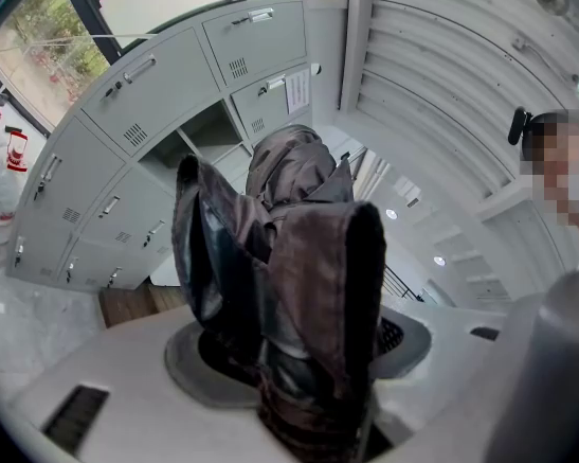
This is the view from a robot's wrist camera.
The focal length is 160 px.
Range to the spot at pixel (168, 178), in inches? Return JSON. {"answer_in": 27}
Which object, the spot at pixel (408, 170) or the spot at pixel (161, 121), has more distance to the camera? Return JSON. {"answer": "spot at pixel (408, 170)"}
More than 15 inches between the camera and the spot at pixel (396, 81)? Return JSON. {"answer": true}
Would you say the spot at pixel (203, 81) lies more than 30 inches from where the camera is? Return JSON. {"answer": false}
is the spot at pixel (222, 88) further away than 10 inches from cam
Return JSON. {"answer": true}
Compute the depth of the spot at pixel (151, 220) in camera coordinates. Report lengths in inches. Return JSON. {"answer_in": 27}
